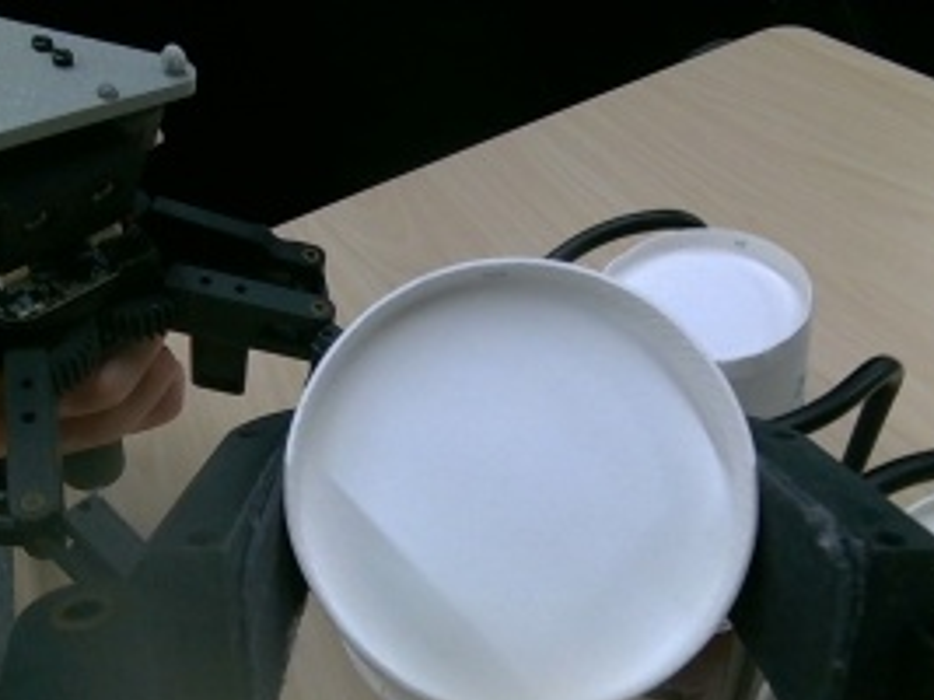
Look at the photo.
Is the white paper cup seen at x=519, y=453 small enough across to fit a 0.035 m opening?

Nope.

Give me the range from the camera to the white paper cup seen at x=519, y=453. Tell me briefly.

The white paper cup seen at x=519, y=453 sits about 0.085 m away.

